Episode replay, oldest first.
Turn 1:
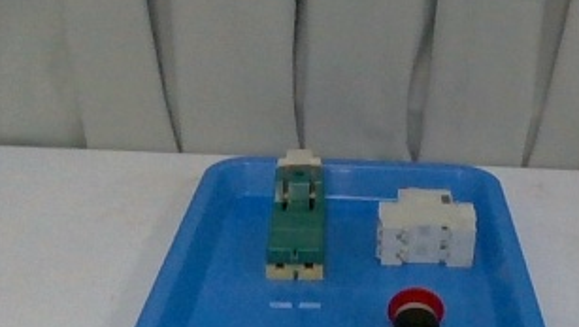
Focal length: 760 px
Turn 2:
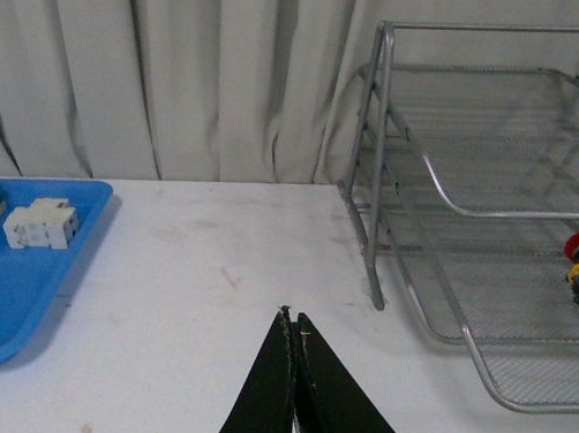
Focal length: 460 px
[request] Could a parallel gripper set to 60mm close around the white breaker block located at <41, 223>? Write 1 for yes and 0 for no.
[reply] 0
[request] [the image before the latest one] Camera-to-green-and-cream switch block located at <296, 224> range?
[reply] ~599mm
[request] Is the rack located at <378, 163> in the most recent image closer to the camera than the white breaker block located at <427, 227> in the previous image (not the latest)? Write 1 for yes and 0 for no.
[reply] 1
